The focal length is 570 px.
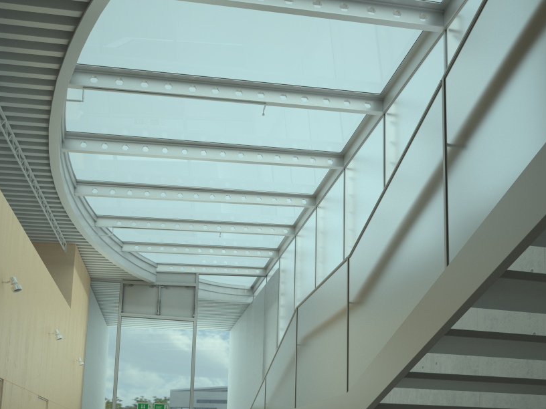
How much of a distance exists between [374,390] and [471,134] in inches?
59.6

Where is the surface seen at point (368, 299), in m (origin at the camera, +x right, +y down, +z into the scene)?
(0.62, 0.59, 3.66)

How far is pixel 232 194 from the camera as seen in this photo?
11.4 meters

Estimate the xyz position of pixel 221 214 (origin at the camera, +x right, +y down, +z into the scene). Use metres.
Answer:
(-1.08, 0.23, 12.49)

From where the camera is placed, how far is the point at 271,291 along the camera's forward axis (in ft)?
49.8

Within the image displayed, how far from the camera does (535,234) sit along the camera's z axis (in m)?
2.11

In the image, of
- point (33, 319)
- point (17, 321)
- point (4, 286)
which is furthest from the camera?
point (33, 319)

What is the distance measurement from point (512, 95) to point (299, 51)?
5.43 metres

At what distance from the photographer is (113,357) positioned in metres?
14.5

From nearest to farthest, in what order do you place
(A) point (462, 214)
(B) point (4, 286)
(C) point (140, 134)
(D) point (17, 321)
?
(A) point (462, 214), (B) point (4, 286), (D) point (17, 321), (C) point (140, 134)

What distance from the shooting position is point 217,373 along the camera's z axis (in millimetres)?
14884

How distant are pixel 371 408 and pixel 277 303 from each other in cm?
1099

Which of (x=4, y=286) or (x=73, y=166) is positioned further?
(x=73, y=166)

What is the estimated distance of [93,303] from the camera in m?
15.0

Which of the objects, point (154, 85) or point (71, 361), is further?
point (71, 361)

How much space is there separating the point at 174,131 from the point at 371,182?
3.07 metres

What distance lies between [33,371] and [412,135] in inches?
286

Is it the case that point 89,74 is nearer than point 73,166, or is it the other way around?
point 89,74

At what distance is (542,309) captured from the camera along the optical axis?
2875 mm

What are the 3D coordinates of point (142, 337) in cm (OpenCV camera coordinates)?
(-350, 346, 1488)

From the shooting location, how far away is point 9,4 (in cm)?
606

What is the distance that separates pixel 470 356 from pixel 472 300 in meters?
3.02

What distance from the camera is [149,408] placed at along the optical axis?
14.1m
